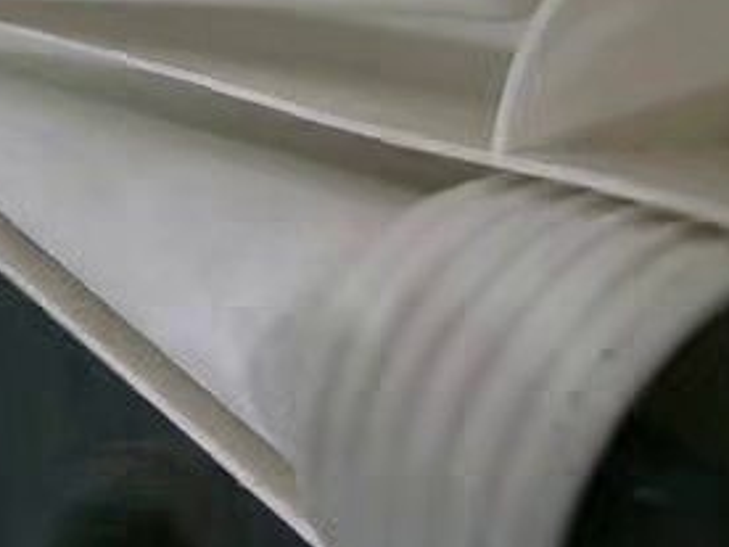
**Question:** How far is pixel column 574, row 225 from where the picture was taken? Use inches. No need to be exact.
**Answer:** 3 inches

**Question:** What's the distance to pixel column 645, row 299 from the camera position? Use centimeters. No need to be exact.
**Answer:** 7 centimeters

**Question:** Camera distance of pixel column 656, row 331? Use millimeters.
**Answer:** 73 millimeters

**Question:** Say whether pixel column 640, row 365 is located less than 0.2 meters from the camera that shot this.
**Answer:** yes

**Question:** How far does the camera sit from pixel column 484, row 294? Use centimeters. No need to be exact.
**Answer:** 8 centimeters

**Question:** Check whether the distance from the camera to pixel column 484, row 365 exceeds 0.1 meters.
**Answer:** no

